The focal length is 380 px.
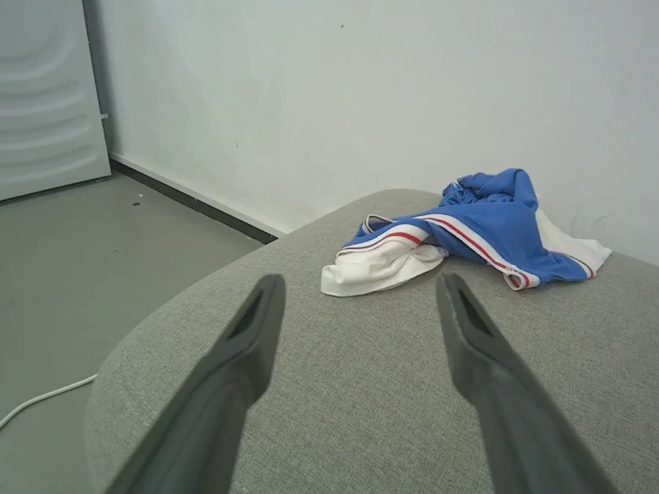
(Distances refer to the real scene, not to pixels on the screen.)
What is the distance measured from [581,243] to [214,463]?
51.8 centimetres

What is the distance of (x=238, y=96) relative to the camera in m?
1.02

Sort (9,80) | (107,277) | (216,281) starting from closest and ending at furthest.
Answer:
1. (216,281)
2. (107,277)
3. (9,80)

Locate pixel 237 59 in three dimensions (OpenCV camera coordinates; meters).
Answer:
(-0.223, -0.457, 0.975)

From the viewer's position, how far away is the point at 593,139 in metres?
0.56

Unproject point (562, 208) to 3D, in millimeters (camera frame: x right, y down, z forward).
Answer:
(406, -67, 628)

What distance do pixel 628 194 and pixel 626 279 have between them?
266mm

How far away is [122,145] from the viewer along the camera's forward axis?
1473mm

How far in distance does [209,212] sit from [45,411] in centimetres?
75.7

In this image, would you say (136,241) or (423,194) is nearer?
(423,194)

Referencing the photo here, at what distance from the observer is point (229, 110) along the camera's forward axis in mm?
1062

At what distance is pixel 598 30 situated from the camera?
512 millimetres

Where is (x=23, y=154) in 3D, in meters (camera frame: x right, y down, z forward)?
(-0.917, -0.277, 1.240)

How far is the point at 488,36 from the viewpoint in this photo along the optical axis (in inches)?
23.97

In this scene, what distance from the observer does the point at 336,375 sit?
0.27m

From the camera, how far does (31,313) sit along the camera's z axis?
2.749 feet

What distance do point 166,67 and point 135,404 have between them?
1.11 meters

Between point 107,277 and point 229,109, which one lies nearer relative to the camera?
point 107,277

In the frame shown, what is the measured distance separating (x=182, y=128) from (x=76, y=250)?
450 millimetres

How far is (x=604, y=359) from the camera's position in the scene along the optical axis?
0.27m

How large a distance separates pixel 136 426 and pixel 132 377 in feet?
0.14

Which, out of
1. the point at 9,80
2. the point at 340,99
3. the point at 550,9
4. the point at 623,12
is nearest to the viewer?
the point at 623,12
